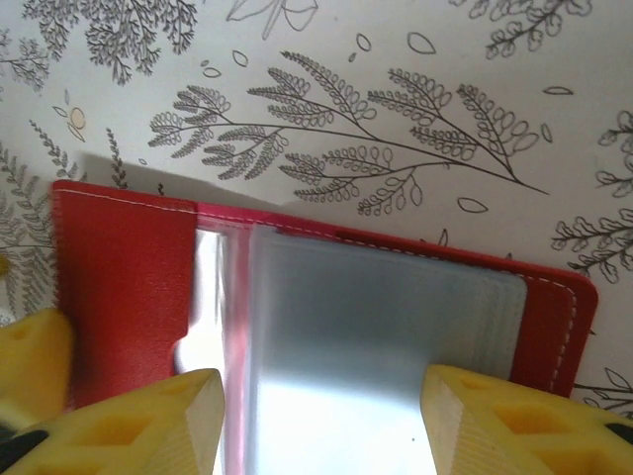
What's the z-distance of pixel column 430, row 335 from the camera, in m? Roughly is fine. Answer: 0.09 m.
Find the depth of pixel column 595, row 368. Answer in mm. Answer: 82 mm.
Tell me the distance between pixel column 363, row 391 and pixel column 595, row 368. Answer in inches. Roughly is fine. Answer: 2 in.
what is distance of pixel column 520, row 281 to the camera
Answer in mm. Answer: 83 mm.
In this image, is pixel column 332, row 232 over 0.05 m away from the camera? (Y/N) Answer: Y.
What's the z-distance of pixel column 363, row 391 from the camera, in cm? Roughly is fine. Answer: 10 cm.
